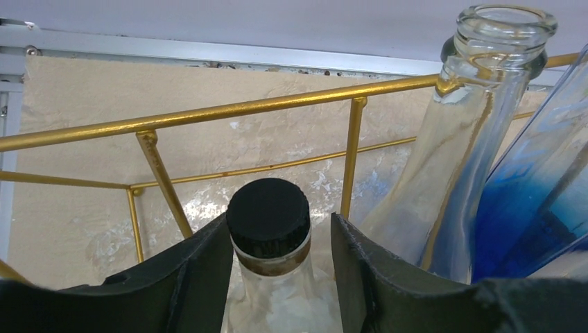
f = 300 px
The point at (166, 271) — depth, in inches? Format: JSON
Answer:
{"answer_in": 3.1}
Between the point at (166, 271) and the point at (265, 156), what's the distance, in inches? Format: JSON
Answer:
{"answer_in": 9.8}
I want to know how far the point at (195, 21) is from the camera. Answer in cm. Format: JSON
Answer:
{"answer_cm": 31.4}
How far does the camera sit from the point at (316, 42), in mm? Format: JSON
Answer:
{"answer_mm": 347}
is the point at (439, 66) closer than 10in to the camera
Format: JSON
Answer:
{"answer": false}
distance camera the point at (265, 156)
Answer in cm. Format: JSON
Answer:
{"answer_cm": 32.2}
